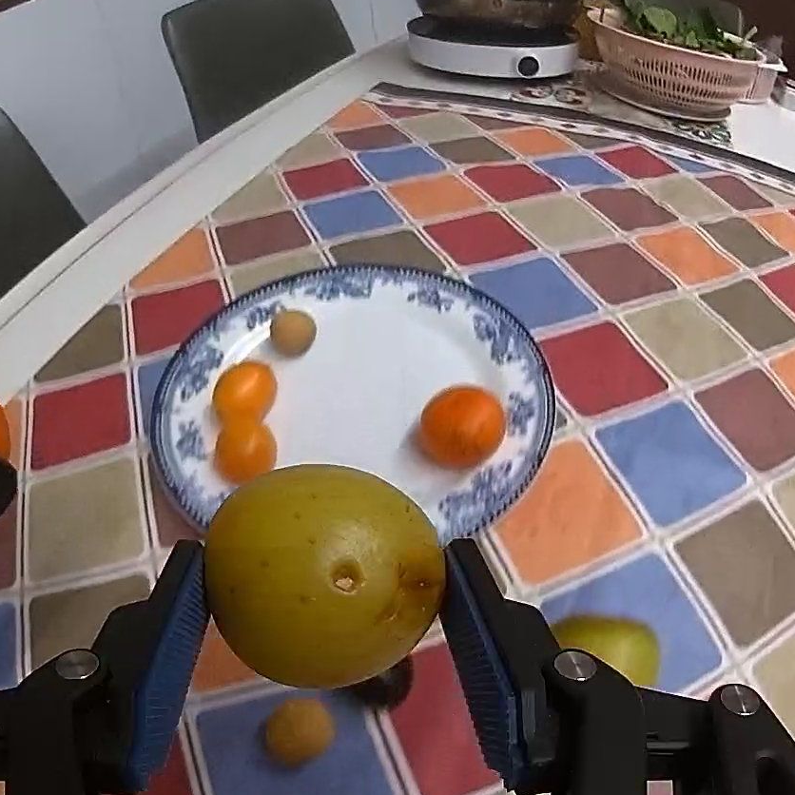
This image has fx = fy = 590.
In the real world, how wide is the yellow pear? About 4.4 cm.
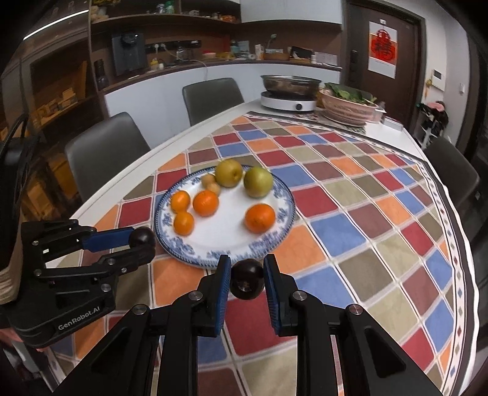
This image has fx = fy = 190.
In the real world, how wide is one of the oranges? About 3.8 cm.
